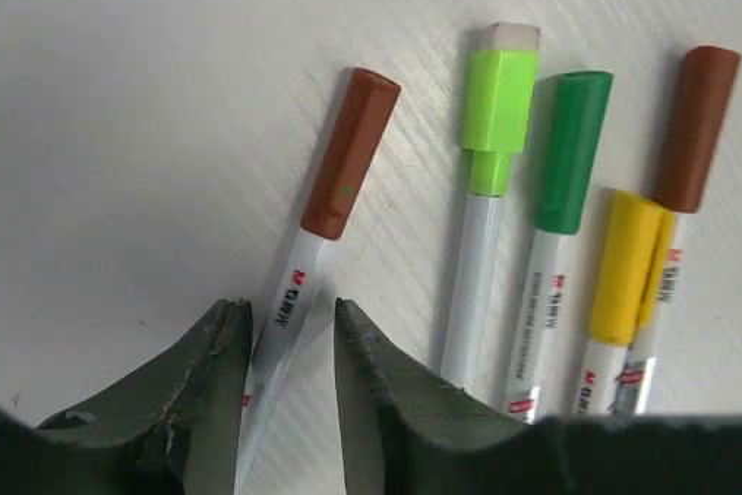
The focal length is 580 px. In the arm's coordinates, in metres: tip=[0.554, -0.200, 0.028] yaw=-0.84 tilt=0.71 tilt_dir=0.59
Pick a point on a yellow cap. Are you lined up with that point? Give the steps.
Yellow cap: at (641, 223)
Going straight down, the gripper lands at: (289, 312)
Gap right in the image ~ 0.092 m
Gap up in the image ~ 0.023 m
Image right, in the arm's axes = (cos(yaw), sin(yaw)) = (cos(-0.84), sin(-0.84)) = (0.667, -0.745)
Image up, in the arm's axes = (-sin(yaw), cos(yaw)) = (0.745, 0.667)
Move = gap right * image right + gap up * image up = 0.092 * (0.667, -0.745) + 0.023 * (0.745, 0.667) = (0.078, -0.053) m
New position = tip + move = (0.554, -0.200) + (0.078, -0.053) = (0.632, -0.253) m
Length of the move = sqrt(0.078**2 + (-0.053)**2) = 0.094 m
Lined up (within 0.02 m)? 0.094 >= 0.02, so no
